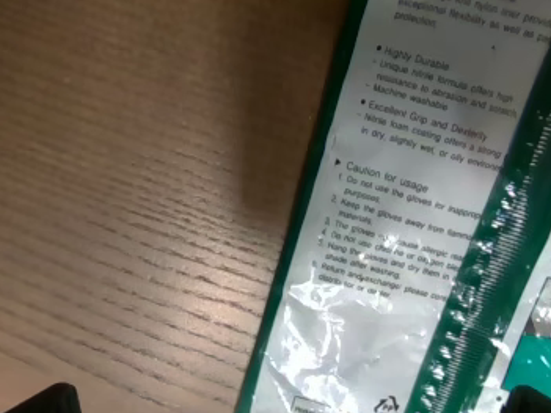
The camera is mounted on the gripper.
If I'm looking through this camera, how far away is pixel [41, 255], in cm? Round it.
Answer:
Somewhere near 18 cm.
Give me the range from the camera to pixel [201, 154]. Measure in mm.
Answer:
Looks like 165 mm.
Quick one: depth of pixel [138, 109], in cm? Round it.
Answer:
17 cm or so.
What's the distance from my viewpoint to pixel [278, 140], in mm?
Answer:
I'd estimate 162 mm.
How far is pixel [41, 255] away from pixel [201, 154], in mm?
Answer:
Around 68 mm, point to point.
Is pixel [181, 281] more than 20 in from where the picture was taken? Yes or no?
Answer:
No.
